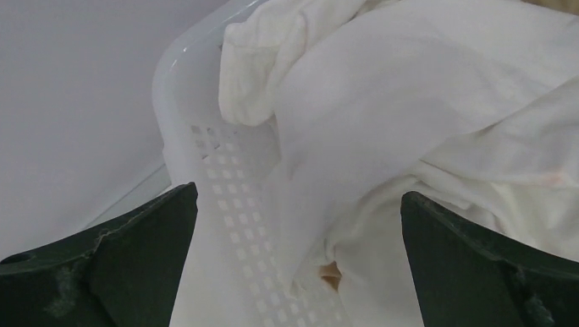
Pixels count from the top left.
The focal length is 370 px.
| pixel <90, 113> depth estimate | 26.2 centimeters |
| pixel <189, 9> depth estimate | 23.0 centimeters |
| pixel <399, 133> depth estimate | 18.5 centimeters |
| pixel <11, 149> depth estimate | 25.2 centimeters |
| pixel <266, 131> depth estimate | 27.6 centimeters |
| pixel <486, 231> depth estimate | 9.7 centimeters |
